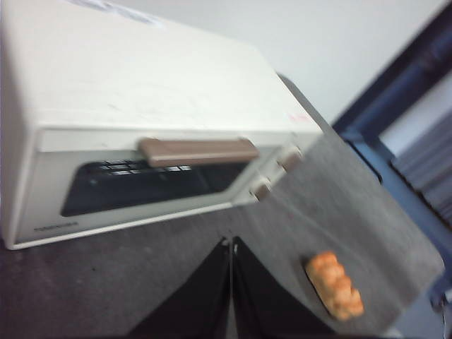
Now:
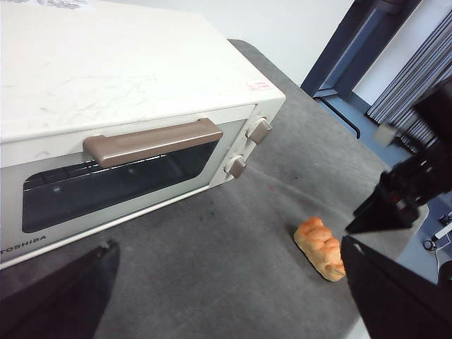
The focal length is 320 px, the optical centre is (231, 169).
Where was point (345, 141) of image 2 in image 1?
[367, 184]
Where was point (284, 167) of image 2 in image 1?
[305, 199]
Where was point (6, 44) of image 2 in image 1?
[84, 42]
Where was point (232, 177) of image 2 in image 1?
[255, 199]
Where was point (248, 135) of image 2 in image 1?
[279, 162]
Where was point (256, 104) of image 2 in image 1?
[293, 134]
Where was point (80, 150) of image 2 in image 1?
[133, 148]
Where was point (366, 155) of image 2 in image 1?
[387, 202]
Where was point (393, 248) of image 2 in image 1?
[403, 298]
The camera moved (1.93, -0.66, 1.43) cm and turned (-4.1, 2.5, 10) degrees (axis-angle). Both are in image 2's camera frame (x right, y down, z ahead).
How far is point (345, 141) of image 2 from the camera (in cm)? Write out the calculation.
Match in image 1: (367, 184)
Lens distortion: small
With the camera's turn undone = (367, 184) rotated by (4.1, -2.5, -10) degrees = (350, 139)
Shift in x = 350 - 345 = 5 px, too small to triangulate
Depth by eye ≈ 90.4 cm
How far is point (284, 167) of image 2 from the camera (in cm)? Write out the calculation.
Match in image 1: (305, 199)
Lens distortion: small
With the camera's turn undone = (305, 199) rotated by (4.1, -2.5, -10) degrees = (292, 164)
Shift in x = 292 - 284 = 8 px, too small to triangulate
Depth by eye ≈ 68.9 cm
